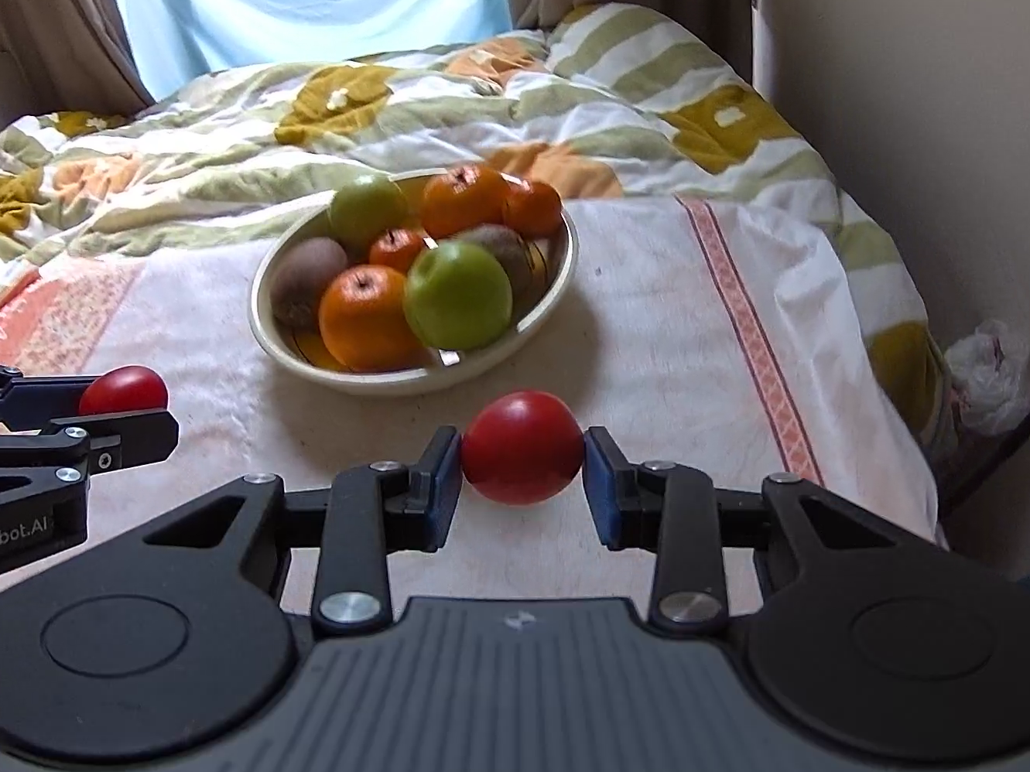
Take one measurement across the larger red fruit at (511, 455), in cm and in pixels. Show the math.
Physical size ≈ 2.9 cm
Edge pixels: (470, 481), (573, 418)
Size in the image = √((573 − 470)² + (481 − 418)²) = 121 px
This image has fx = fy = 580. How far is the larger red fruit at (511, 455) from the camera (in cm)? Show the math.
Distance = focal length × physical size / size in the image = 580 × 2.9 / 121 = 13.9 cm
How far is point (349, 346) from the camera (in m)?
0.285
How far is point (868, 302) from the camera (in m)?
0.515
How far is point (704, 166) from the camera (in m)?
0.763
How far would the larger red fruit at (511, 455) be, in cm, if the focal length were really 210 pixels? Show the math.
Distance = focal length × physical size / size in the image = 210 × 2.9 / 121 = 5.0 cm
